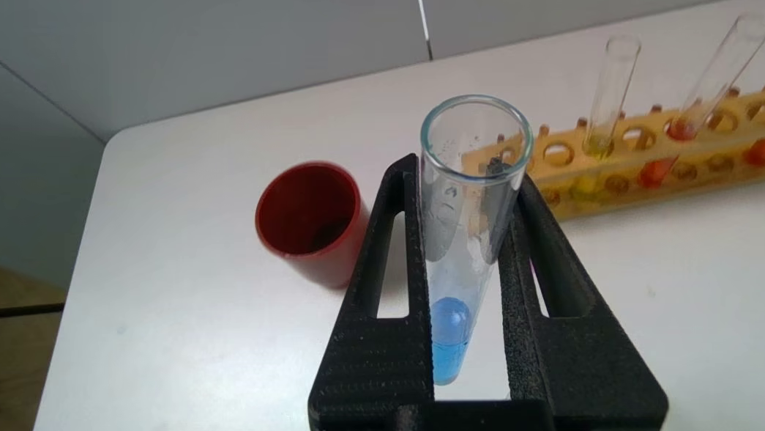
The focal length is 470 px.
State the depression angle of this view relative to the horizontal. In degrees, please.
roughly 61 degrees
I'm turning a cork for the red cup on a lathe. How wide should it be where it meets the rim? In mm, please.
roughly 75 mm
